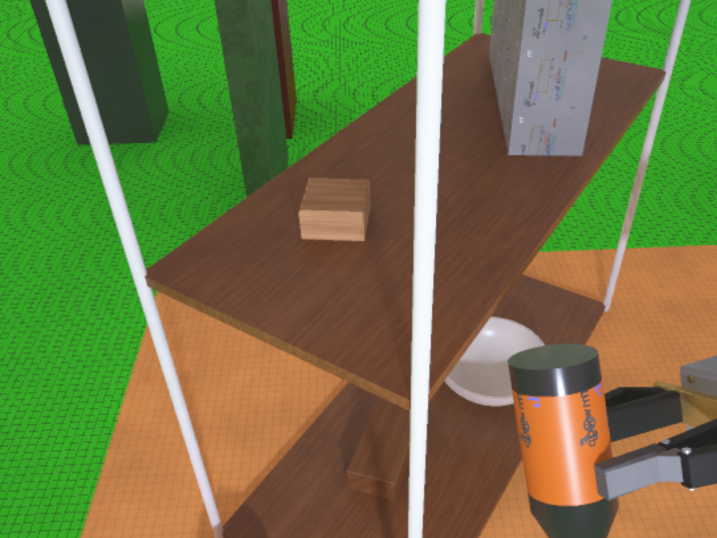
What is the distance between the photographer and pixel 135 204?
8.323ft

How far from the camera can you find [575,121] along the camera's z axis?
52.6 centimetres

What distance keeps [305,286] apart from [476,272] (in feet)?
0.36

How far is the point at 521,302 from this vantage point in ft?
2.85

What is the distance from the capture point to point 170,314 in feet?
2.92

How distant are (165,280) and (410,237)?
6.41 inches

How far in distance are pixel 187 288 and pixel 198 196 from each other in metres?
2.20

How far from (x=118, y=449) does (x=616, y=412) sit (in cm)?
52.1

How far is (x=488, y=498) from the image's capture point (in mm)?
654

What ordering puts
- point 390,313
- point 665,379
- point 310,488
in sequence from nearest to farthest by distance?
1. point 390,313
2. point 310,488
3. point 665,379

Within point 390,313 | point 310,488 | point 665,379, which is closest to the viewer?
point 390,313

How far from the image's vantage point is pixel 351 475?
0.65 meters

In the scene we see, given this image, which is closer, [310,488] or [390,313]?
[390,313]

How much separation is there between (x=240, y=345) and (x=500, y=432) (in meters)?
0.33

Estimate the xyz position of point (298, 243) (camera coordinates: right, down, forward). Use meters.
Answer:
(-0.040, -0.017, 0.467)

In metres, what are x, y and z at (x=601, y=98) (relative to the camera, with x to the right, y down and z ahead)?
(0.222, -0.156, 0.624)

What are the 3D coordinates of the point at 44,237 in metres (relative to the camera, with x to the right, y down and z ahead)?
(-1.076, -0.107, 2.393)

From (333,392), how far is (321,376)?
2.8 cm

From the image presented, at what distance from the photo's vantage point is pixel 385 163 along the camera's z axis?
0.55 metres

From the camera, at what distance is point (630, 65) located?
680mm

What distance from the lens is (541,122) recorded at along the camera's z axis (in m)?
0.53

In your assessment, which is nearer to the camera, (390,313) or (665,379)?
(390,313)
